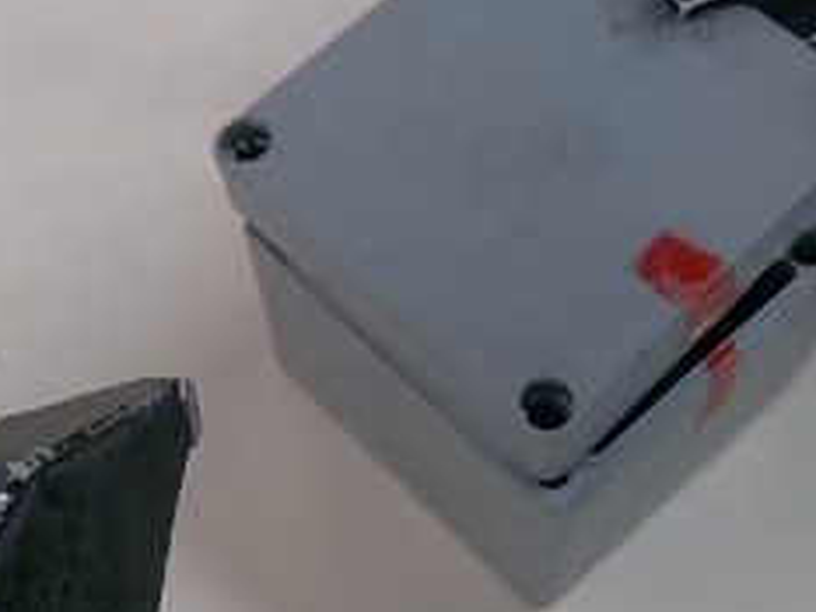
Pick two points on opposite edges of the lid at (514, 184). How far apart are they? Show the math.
Real size ~ 6.9 cm
Edges: (364, 335), (681, 18)
Size in the image = sqrt((681 - 364)**2 + (335 - 18)**2) = 448 px
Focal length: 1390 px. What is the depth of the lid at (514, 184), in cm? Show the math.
Depth = focal length * real size / size in the image = 1390 * 6.9 / 448 = 21.4 cm
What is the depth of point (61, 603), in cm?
7.6
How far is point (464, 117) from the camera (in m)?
0.207
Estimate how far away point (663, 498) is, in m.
0.244
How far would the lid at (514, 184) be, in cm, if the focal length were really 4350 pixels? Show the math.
Depth = focal length * real size / size in the image = 4350 * 6.9 / 448 = 67.0 cm
